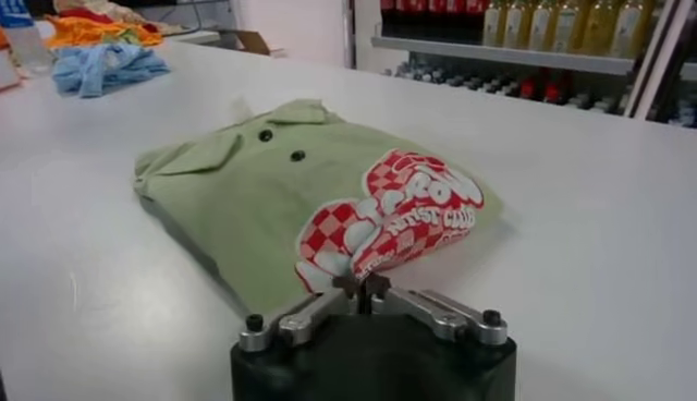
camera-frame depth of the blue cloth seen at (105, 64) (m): 0.678
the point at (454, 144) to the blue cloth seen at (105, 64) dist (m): 0.673
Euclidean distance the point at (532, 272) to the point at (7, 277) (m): 0.372
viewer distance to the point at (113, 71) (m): 0.692
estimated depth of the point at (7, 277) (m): 0.265
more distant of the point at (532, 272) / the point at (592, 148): point at (592, 148)
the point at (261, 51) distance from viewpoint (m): 2.819
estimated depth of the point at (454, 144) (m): 0.407
